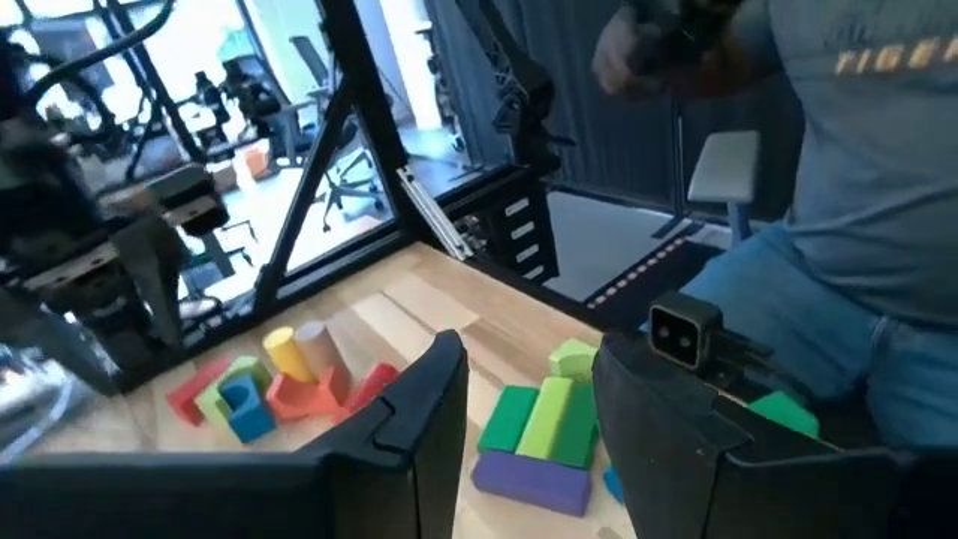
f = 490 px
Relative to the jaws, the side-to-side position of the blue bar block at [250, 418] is 211mm left.
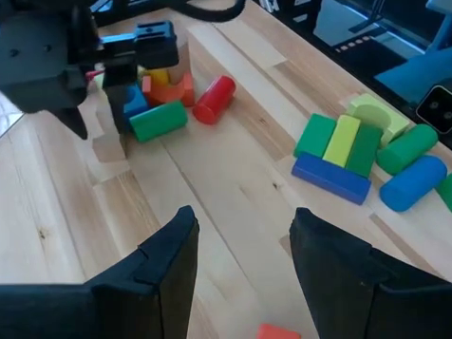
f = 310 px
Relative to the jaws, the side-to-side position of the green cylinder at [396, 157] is 172mm right.
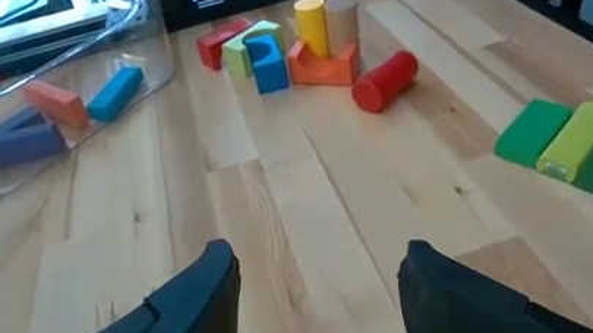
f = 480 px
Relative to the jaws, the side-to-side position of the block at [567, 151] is 183mm right.
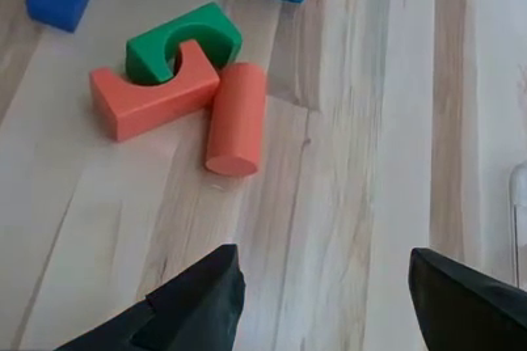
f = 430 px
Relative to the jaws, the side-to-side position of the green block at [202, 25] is 61mm left.
